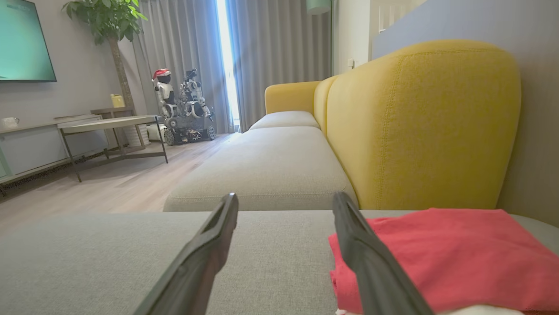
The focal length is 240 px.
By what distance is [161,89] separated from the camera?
3.529 metres

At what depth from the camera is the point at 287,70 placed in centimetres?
363.3

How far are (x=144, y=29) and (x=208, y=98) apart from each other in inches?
53.13

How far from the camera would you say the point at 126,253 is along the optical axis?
335 mm

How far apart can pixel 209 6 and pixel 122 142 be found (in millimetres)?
2238

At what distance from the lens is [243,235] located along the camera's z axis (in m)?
0.356

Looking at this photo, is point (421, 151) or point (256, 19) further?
point (256, 19)

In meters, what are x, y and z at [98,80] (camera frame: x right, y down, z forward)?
(-2.211, -0.936, 2.931)

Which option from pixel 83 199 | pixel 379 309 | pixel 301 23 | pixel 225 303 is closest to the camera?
pixel 379 309

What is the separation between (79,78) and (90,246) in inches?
125.55

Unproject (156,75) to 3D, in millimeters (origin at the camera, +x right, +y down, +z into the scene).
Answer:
(-1780, -1175, 3522)

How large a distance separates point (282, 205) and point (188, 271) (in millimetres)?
558

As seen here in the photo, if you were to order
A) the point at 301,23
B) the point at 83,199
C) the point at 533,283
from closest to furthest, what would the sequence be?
the point at 533,283 < the point at 83,199 < the point at 301,23

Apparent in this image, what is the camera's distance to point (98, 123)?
1.952 m

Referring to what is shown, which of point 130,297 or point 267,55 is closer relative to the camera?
point 130,297

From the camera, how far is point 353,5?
2.142m

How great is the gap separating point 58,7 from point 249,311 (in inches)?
143.65

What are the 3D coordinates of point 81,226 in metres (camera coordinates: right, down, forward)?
(-0.394, 0.136, 0.450)

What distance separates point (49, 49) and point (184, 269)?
3403mm

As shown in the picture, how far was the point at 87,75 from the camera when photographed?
2785 mm

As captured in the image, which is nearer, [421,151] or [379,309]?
[379,309]

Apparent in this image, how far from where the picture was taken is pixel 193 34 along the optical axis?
3624 millimetres

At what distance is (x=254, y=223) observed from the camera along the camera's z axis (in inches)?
15.84
